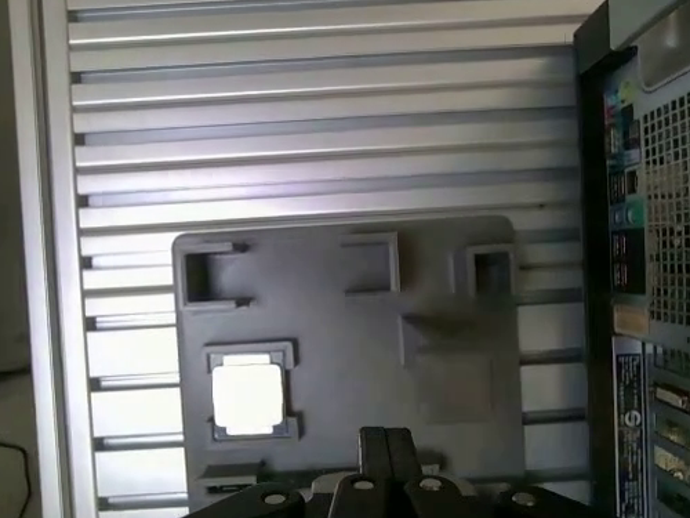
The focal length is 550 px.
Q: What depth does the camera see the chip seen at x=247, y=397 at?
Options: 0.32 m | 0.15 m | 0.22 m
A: 0.32 m
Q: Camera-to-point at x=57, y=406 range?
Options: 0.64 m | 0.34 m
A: 0.34 m
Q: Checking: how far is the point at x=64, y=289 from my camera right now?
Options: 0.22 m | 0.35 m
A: 0.35 m
